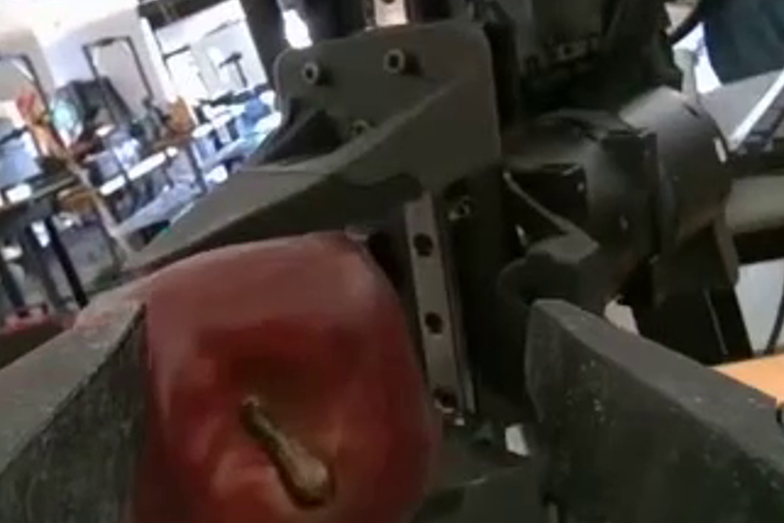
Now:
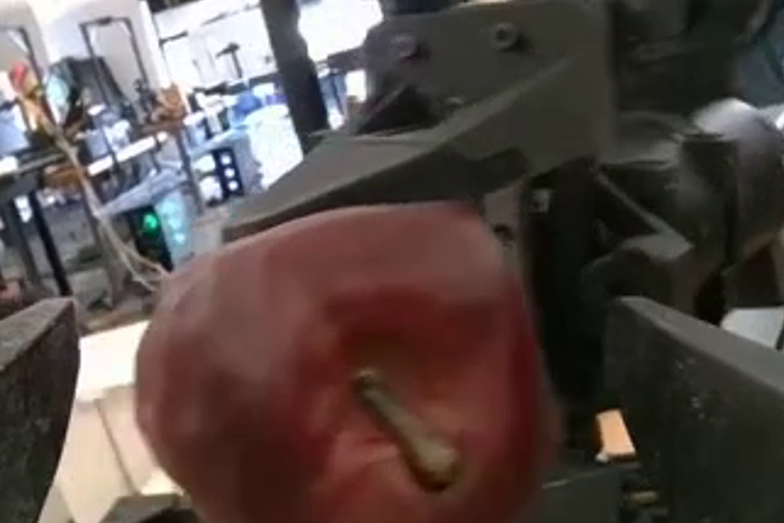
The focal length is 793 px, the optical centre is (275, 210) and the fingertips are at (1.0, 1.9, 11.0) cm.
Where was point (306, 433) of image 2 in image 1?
[190, 460]
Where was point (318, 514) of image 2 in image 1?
out of view
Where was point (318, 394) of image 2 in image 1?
[200, 423]
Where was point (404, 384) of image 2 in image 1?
[285, 408]
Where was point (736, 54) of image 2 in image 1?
[667, 42]
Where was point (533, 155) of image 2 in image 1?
[425, 176]
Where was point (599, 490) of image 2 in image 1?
[519, 487]
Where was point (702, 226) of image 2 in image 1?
[621, 220]
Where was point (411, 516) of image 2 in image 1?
out of view
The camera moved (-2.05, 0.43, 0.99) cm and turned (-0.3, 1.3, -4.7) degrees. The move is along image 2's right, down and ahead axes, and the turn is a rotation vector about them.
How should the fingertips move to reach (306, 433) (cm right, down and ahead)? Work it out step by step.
Same point in image 1: (190, 460)
Lens distortion: small
With the camera's turn undone = (190, 460) rotated by (0.3, -1.3, 4.7) degrees = (152, 448)
Disparity in x = 152 − 306 = -154 px
Pixels from centre = 152 − 275 = -123 px
Depth = (focal length × move right − pixels from centre × move ahead) / disparity = (793 × (-2.05) − (-123) × 0.99) / (-154) = (-1625.65 − (-121.77)) / (-154) = -1503.88 / (-154) = 9.8 cm
Right of the camera = (x − centre x) × depth / focal length = (306 − 275) × 9.8 / 793 = 0.4 cm
Down from the camera = (y − centre y) × depth / focal length = (433 − 210) × 9.8 / 793 = 2.8 cm
Offset = (right, down, depth) − fingertips = (0.4, 2.8, 9.8) − (1.0, 1.9, 11.0) = (-0.6, 0.9, -1.2) cm
Would the fingertips close on that exact spot? yes
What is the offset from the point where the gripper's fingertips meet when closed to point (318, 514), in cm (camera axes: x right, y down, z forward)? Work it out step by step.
Same point in image 1: out of view, so can't triangulate
Estimated depth ≈ 9.8 cm
Right of the camera = (x − centre x) × depth / focal length = (318 − 275) × 9.8 / 793 = 0.5 cm
Down from the camera = (y − centre y) × depth / focal length = (514 − 210) × 9.8 / 793 = 3.8 cm
Offset = (right, down, depth) − fingertips = (0.5, 3.8, 9.8) − (1.0, 1.9, 11.0) = (-0.5, 1.9, -1.2) cm
Would the fingertips close on that exact spot? maybe
